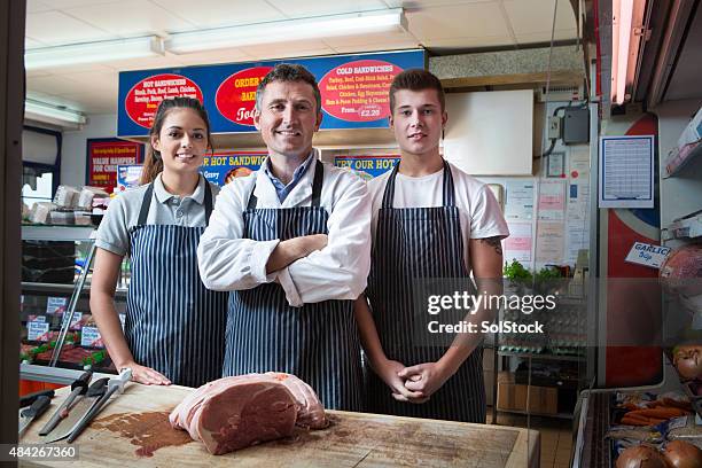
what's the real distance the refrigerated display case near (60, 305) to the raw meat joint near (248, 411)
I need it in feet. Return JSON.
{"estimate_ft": 5.8}
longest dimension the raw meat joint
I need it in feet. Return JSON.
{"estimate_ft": 1.2}
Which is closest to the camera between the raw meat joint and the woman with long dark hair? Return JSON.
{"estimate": "raw meat joint"}
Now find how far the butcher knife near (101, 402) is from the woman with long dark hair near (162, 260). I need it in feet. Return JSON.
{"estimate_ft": 1.7}
